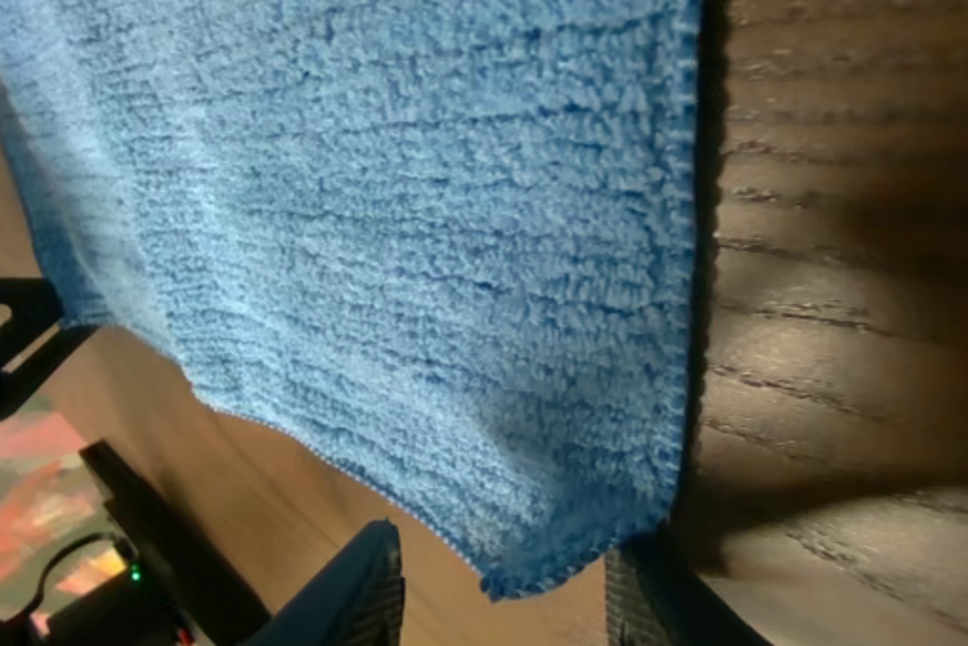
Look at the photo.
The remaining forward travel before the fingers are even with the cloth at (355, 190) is 2.7 centimetres.
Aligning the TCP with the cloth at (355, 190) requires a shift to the left.
